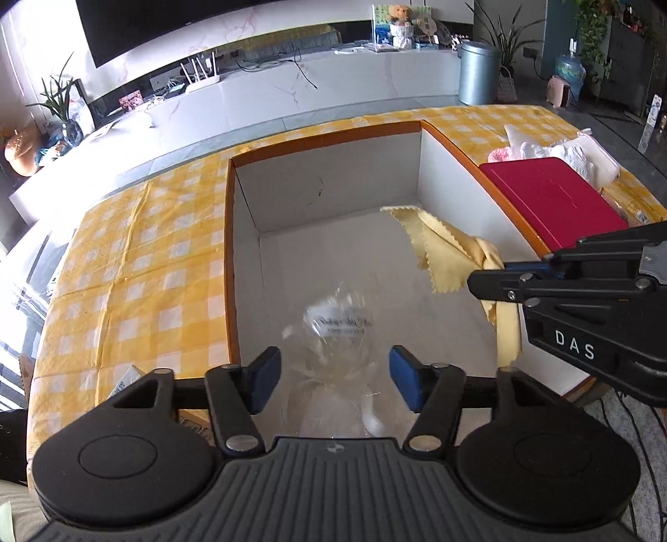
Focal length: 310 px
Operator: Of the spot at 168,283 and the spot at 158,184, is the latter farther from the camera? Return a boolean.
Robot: True
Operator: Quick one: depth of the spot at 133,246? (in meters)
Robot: 0.392
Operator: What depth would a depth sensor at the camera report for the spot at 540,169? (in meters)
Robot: 0.226
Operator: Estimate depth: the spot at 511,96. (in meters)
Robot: 1.480
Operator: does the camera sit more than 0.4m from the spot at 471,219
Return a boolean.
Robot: False
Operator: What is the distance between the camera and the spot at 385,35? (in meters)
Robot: 1.411
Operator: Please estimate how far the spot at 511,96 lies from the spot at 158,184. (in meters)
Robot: 1.999
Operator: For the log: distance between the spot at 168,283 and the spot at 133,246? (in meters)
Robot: 0.127
